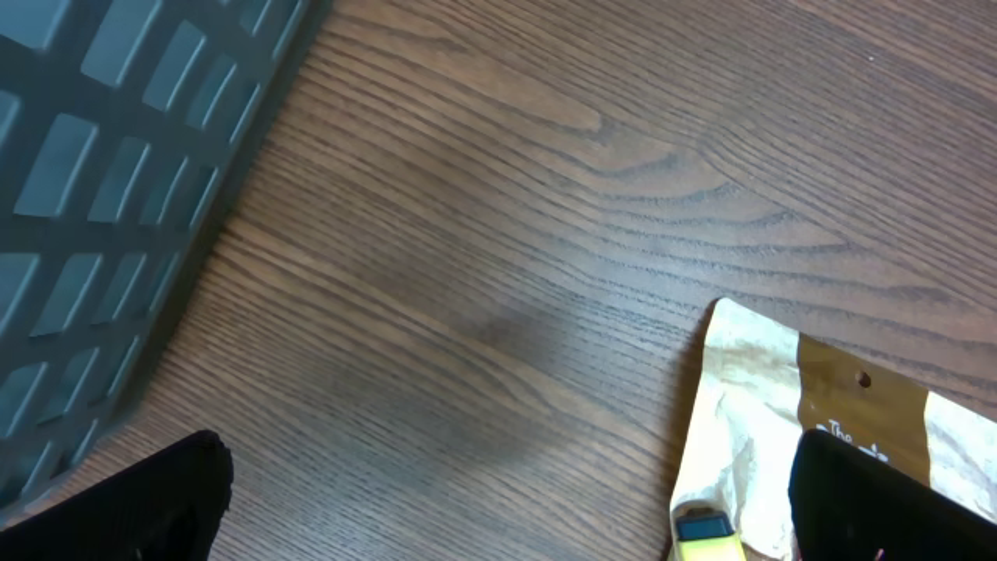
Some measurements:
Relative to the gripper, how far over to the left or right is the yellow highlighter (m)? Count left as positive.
-0.09
